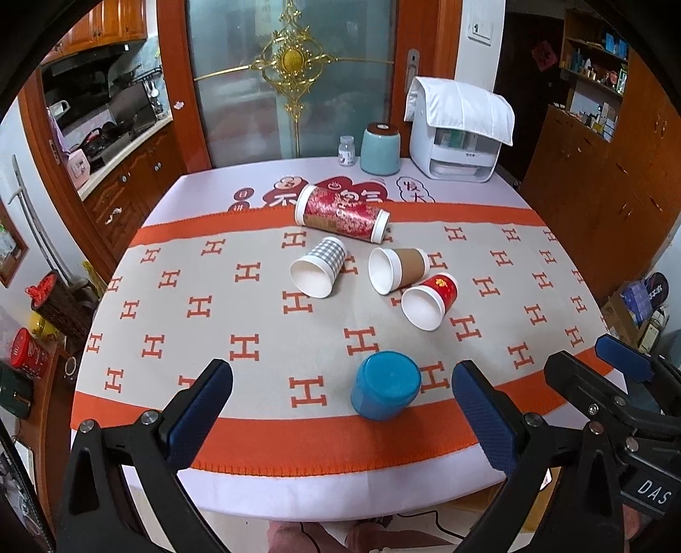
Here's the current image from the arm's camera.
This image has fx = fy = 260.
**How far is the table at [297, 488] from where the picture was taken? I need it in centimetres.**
25.0

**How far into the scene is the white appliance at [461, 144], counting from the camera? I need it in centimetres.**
61.8

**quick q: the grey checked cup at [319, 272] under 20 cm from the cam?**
No.

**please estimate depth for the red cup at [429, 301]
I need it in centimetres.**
36.5

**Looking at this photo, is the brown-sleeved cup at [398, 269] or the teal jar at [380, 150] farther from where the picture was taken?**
teal jar

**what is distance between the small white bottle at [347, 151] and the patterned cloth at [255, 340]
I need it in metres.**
0.599

